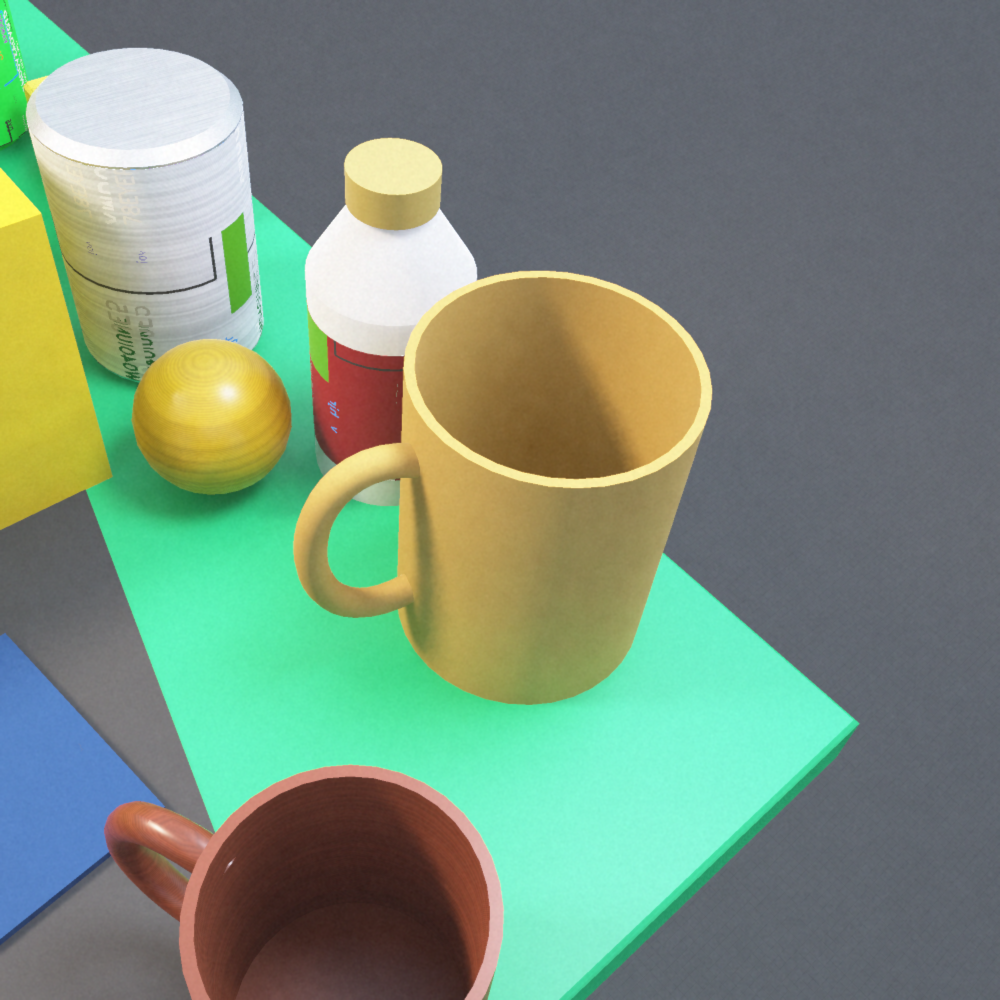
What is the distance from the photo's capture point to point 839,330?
1.60 m

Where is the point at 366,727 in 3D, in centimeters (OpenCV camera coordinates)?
(-4.4, 7.5, 36.7)

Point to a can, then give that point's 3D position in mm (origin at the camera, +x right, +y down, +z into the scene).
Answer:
(149, 202), at (-121, -103, 386)

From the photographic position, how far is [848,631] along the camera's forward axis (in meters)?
1.26

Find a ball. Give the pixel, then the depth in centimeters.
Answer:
[211,416], 38.3 centimeters

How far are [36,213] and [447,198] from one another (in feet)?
4.72

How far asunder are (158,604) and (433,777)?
116mm

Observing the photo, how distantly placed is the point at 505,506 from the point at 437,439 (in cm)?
2.6

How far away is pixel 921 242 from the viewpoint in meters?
1.75

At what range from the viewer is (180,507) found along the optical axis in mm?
419

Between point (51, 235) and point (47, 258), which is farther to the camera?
point (51, 235)

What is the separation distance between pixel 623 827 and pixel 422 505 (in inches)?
4.79

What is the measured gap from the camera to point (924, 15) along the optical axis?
2252 millimetres

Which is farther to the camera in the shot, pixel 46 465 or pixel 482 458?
pixel 46 465

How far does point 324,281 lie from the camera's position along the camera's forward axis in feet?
1.19

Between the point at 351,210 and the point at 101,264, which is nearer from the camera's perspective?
the point at 351,210

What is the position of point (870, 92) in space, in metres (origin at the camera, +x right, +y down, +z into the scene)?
(0.674, -0.742, 2.038)

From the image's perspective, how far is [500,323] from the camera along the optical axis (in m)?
0.36

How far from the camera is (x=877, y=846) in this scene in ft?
3.61
